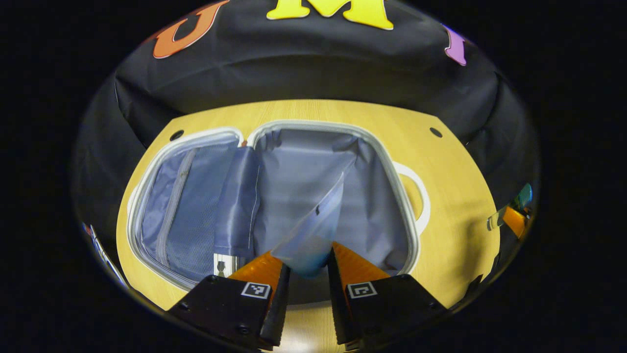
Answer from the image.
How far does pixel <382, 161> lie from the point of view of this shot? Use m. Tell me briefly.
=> Pixel <382, 161> appears at a camera distance of 0.207 m.
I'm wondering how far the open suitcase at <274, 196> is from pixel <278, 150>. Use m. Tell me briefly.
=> From pixel <278, 150> to the open suitcase at <274, 196> it is 0.094 m.
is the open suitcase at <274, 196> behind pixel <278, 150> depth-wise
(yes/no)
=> No.
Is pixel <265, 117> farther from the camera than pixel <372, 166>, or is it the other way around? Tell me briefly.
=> As for pixel <265, 117> and pixel <372, 166>, the farther away is pixel <265, 117>.
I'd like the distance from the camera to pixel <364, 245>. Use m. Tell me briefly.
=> The distance from the camera to pixel <364, 245> is 0.176 m.
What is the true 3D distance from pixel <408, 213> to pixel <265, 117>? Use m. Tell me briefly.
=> The direct distance between pixel <408, 213> and pixel <265, 117> works out to 0.384 m.
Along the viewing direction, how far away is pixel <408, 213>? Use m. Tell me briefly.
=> The camera is separated from pixel <408, 213> by 0.151 m.
